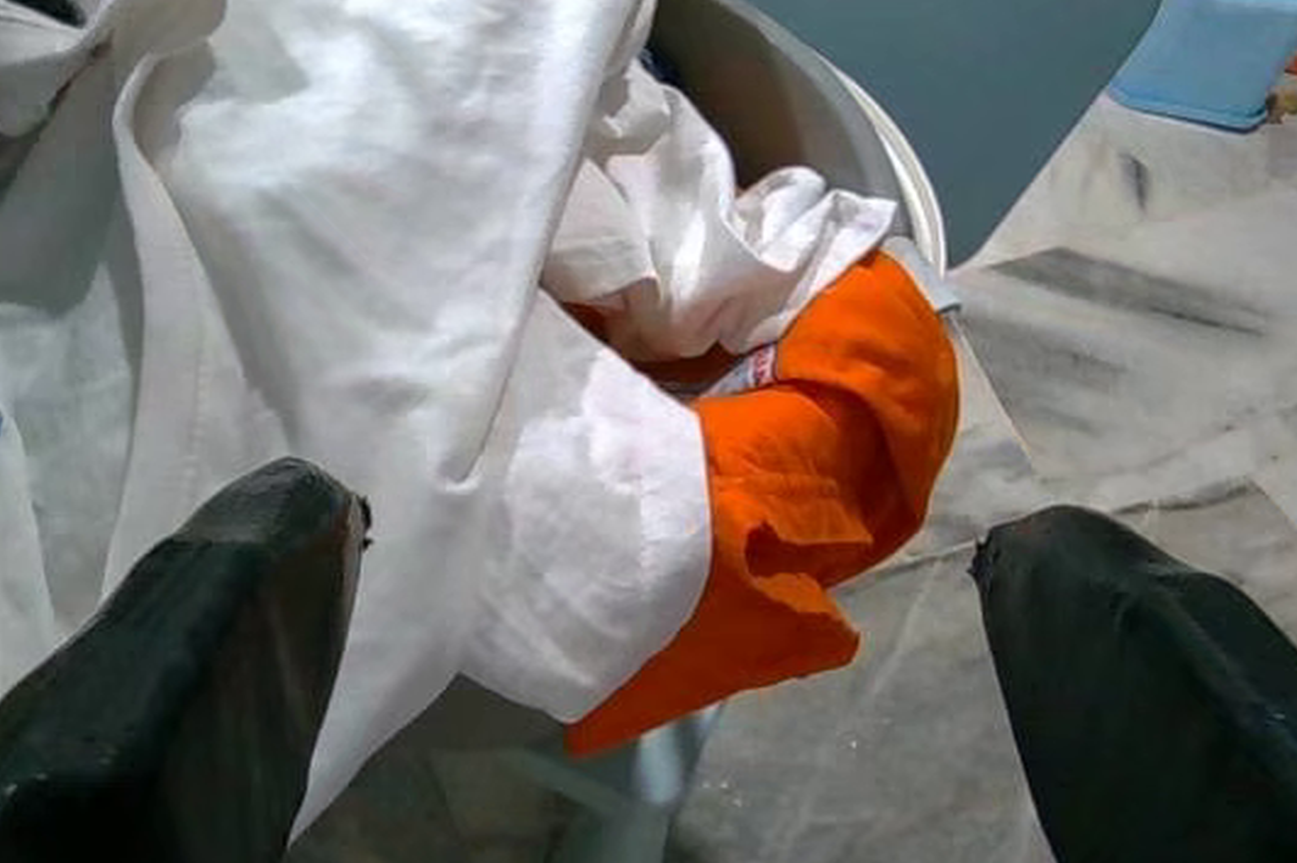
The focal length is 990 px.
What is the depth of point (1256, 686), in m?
0.065
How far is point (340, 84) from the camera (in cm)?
26.8
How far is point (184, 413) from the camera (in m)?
0.246
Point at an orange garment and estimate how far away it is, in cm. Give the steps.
Position in the image: (835, 474)
Endpoints: (717, 700), (887, 254)
Span in pixels = sqrt((887 - 717)**2 + (700 - 254)**2) = 477 px
True span ~ 15.5 cm
Distance from the camera = focal length * true span / span in pixels = 990 * 15.5 / 477 = 32.2 cm
